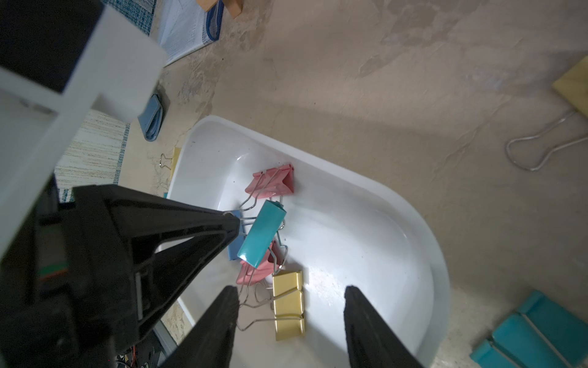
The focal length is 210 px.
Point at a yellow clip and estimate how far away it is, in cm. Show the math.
Position in the image: (288, 303)
Edges: (273, 306), (303, 305)
Size in pixels = sqrt((303 - 273)^2 + (306 - 305)^2) = 30 px
Real size ≈ 2.8 cm
Depth = focal length * real size / size in pixels = 210 * 2.8 / 30 = 19.6 cm
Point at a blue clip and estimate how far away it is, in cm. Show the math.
Position in the image: (272, 213)
Edges: (251, 226), (272, 238)
Size in pixels = sqrt((272 - 251)^2 + (238 - 226)^2) = 24 px
Real size ≈ 2.0 cm
Depth = focal length * real size / size in pixels = 210 * 2.0 / 24 = 17.5 cm
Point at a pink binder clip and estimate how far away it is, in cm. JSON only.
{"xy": [274, 184], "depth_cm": 20.4}
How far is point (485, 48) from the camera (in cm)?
13.7
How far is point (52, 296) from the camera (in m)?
0.067
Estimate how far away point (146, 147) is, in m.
0.444
